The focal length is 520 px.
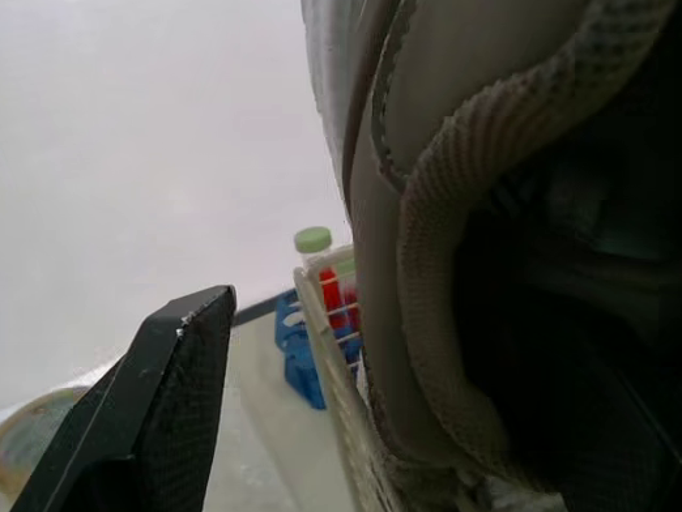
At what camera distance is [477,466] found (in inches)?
3.34

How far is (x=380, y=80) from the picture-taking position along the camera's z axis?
0.218 feet

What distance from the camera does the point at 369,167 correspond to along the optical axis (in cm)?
6.7

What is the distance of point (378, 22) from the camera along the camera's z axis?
68 millimetres

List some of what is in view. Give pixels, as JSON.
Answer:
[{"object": "blue crate", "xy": [298, 342]}, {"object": "tape roll", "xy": [16, 431]}]

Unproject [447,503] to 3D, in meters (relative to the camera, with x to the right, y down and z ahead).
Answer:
(0.023, 0.053, 0.110)

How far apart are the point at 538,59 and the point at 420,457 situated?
6.6cm

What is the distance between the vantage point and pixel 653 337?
77 millimetres

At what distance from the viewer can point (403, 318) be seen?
7.1 cm

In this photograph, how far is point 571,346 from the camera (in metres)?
0.074

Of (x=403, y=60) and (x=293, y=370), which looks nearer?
(x=403, y=60)

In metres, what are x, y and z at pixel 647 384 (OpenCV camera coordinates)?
(0.038, 0.016, 0.065)

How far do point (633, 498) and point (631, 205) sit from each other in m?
0.041

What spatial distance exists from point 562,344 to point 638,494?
0.069 feet

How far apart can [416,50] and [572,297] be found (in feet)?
0.149

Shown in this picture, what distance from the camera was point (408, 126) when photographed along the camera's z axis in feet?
0.206

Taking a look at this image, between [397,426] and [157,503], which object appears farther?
[397,426]
